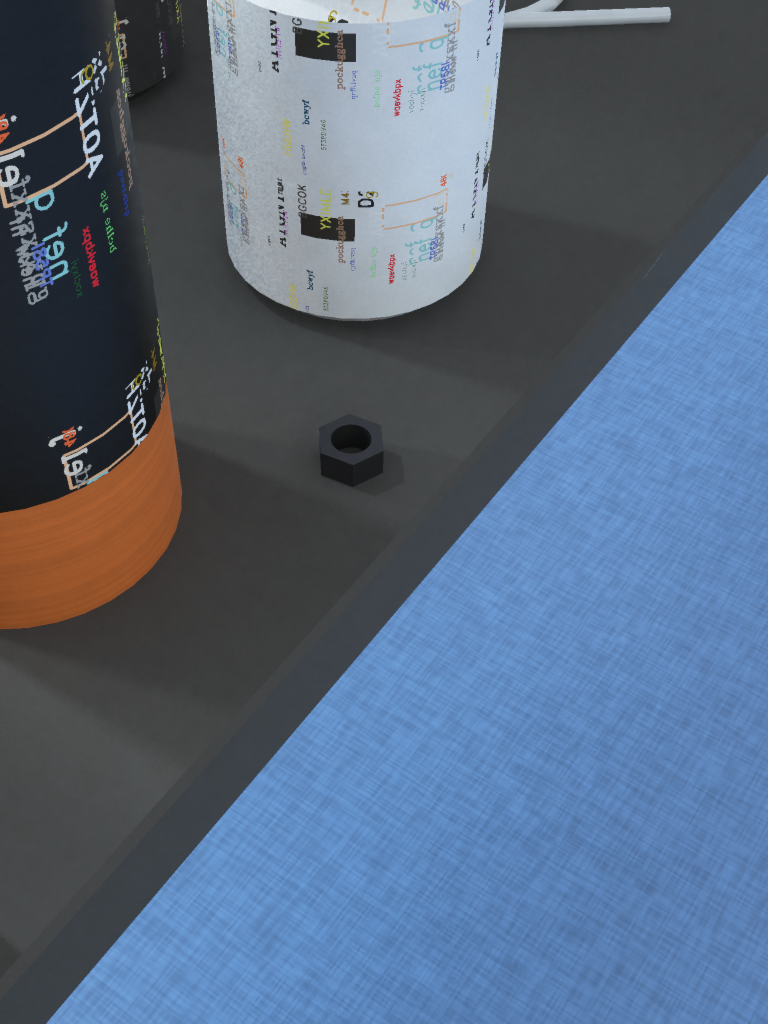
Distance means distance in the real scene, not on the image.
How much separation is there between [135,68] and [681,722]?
0.789m

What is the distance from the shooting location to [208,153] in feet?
1.418

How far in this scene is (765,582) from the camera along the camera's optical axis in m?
1.178

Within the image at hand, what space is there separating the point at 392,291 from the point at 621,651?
80.8cm

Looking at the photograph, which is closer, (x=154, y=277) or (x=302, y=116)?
(x=302, y=116)

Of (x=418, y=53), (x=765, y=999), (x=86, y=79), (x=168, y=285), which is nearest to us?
(x=86, y=79)

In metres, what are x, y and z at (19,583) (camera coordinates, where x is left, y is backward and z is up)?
(0.081, -0.291, -0.016)

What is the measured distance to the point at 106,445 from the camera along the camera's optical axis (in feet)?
0.905

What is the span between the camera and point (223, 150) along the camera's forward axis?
356mm

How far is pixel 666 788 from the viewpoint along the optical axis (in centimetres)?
103.6

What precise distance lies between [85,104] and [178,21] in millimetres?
247

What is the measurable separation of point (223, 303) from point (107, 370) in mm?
122

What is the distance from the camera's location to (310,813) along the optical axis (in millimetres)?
1015

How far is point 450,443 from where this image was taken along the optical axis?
0.345m

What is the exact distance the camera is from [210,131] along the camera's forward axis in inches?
17.36

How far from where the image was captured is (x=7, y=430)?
0.257m

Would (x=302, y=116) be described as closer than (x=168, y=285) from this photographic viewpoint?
Yes

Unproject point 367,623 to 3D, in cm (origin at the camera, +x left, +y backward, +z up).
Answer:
(0.4, -32.8, -2.8)

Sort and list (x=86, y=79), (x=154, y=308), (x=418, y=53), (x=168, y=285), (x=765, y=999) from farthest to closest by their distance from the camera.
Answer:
(x=765, y=999), (x=168, y=285), (x=418, y=53), (x=154, y=308), (x=86, y=79)

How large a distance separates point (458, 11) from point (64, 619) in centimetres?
17.1

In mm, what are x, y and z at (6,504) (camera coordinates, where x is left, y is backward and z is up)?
(79, -271, 2)

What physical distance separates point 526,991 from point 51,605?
726 millimetres
